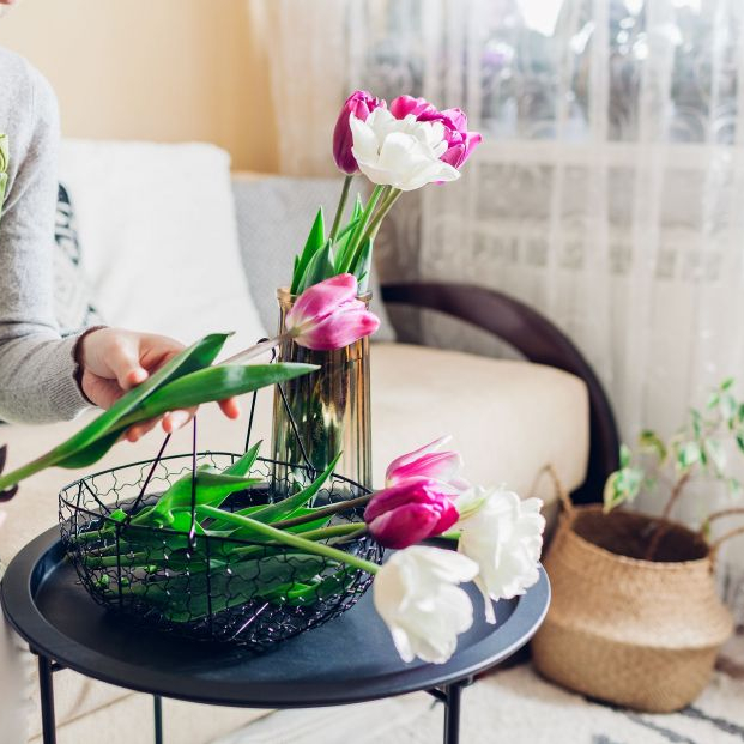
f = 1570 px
Input: Do you know how wide the woven seagrass basket at (630, 611) is? Report lengths in meters. Roughly is fine.
Output: 0.3
Input: Which lies at a shorter distance from the camera: the bouquet of tulips at (389, 169) or the woven seagrass basket at (630, 611)?
Output: bouquet of tulips
Input: will need to grip the amber glass vase at (325, 409), how wide is it
Report lengths in meters. Roughly is fine.
Output: 0.1
